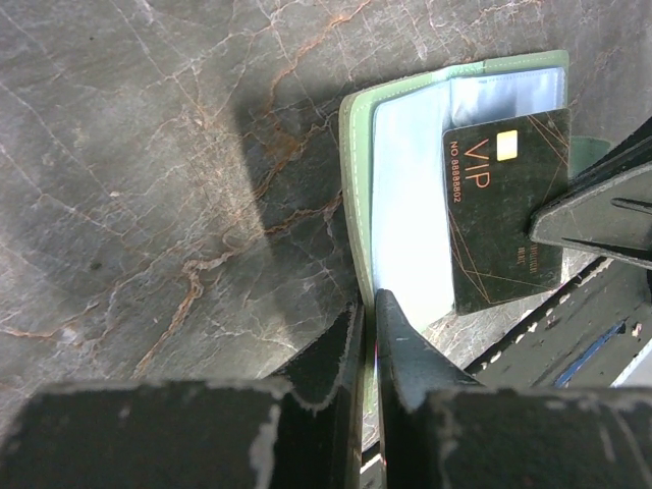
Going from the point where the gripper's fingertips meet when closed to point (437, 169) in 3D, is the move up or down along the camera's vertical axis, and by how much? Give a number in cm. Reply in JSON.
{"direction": "up", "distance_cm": 4.8}

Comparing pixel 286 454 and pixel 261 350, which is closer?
pixel 286 454

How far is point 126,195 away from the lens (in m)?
0.121

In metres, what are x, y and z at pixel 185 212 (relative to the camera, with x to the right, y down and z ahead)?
(-0.039, -0.009, 0.130)

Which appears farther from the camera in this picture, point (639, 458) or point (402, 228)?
point (402, 228)

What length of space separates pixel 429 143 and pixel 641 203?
0.096m

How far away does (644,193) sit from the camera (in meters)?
0.169

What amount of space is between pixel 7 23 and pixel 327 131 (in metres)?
0.082

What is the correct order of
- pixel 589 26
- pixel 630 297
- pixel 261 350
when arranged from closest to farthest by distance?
pixel 261 350 → pixel 589 26 → pixel 630 297

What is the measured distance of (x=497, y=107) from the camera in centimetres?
17.7

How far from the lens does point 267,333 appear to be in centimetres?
15.3

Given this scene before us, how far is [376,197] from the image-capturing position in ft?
0.503

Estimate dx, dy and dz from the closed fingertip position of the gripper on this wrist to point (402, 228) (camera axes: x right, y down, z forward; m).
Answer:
(0.014, -0.025, 0.016)

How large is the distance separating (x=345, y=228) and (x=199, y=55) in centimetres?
7.2

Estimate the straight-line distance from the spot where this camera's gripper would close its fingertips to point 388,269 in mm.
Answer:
20

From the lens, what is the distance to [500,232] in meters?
0.182

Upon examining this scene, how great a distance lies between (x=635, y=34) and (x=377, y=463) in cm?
26.9

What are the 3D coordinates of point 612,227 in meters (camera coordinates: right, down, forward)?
(0.124, -0.007, 0.177)

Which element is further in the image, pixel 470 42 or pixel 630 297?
pixel 630 297

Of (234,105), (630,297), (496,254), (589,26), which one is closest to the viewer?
(234,105)

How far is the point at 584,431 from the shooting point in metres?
0.030

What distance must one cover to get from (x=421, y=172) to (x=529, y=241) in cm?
6.3

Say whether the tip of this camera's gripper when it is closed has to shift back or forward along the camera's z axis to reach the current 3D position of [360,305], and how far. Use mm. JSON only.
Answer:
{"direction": "back", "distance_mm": 19}

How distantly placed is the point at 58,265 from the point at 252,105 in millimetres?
66

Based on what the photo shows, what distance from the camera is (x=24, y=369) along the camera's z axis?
11.9 centimetres

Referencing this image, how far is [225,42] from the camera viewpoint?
0.124 meters

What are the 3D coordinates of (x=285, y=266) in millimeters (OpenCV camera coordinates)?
(-13, 7, 150)
